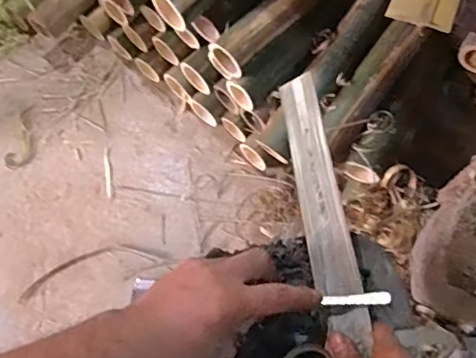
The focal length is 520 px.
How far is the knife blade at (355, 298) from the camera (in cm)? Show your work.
Opposite edges: (321, 300), (391, 298)
Physical size ≈ 5.6 cm
Size in the image = √((391 − 321)² + (300 − 298)²) = 70 px
Distance from the camera = focal length × physical size / size in the image = 520 × 5.6 / 70 = 41.6 cm
